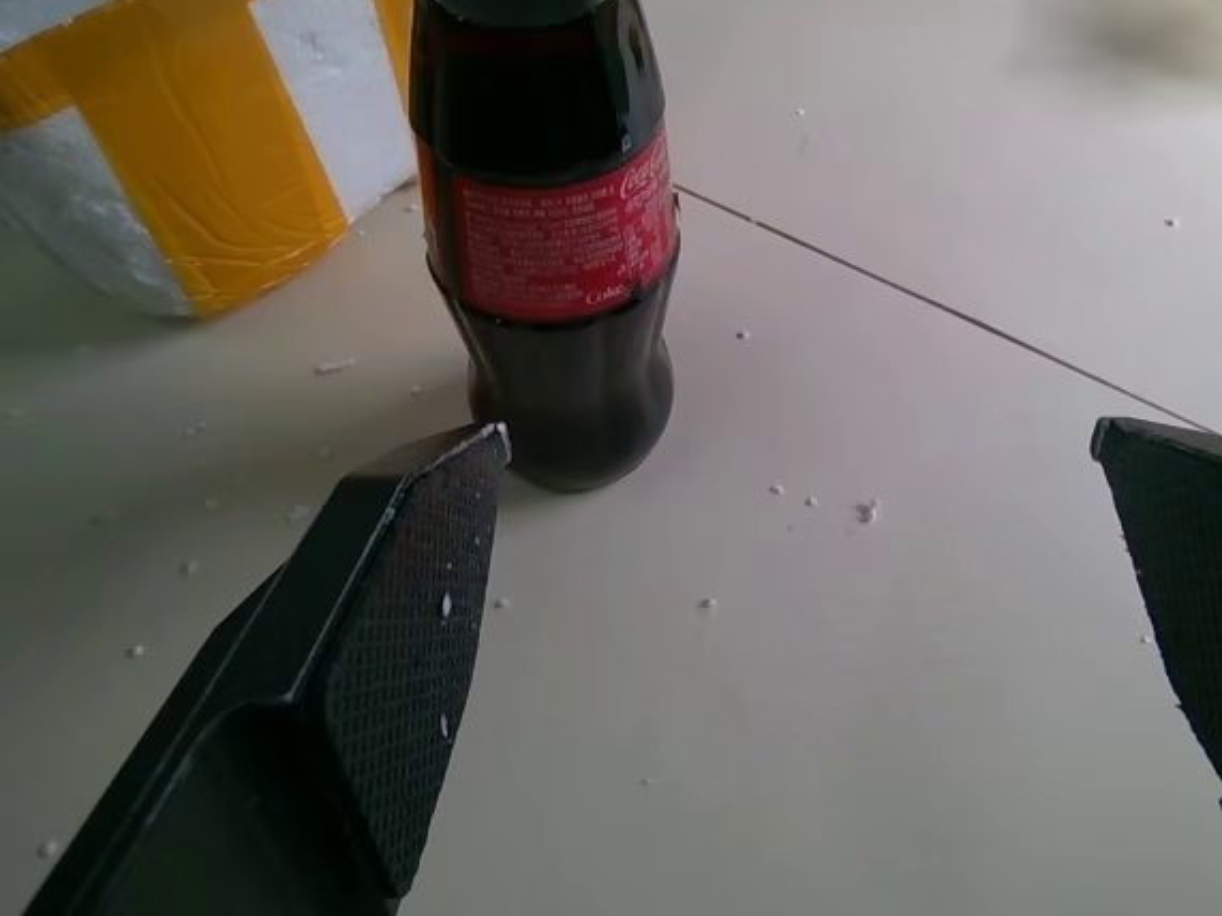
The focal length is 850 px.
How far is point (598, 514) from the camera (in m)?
0.232
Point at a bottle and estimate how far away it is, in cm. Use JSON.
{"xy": [536, 75], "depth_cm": 14.2}
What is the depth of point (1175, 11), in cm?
39.2
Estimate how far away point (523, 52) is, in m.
0.140
